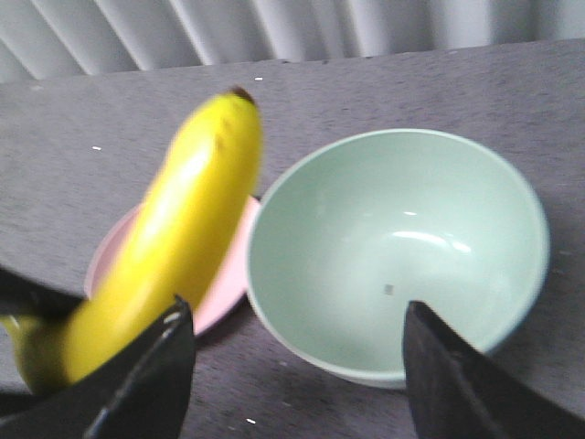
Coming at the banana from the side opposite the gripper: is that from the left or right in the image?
left
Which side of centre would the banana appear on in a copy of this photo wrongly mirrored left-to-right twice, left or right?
left
